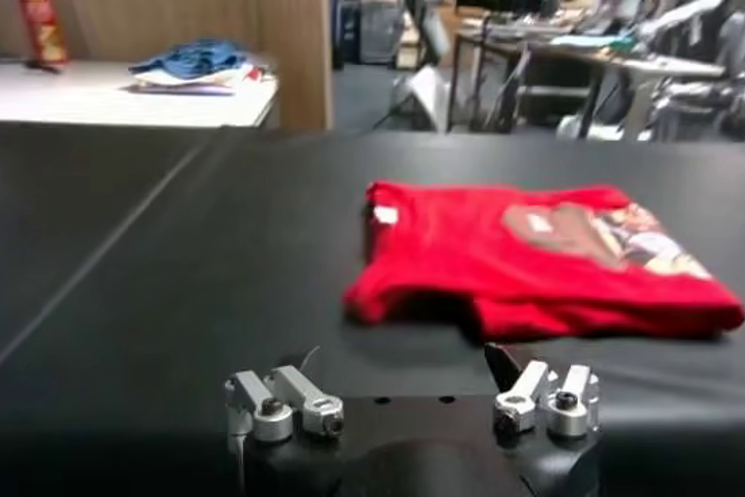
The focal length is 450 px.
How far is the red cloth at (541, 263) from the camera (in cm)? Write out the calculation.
Actual span ~ 26.3 cm
Endpoints: (373, 260), (701, 266)
Span in pixels = sqrt((701 - 373)**2 + (266 - 260)**2) = 328 px
Distance = focal length * actual span / span in pixels = 450 * 26.3 / 328 = 36.1 cm
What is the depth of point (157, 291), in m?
0.340
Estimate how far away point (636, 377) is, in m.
0.285
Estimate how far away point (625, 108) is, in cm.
286.9
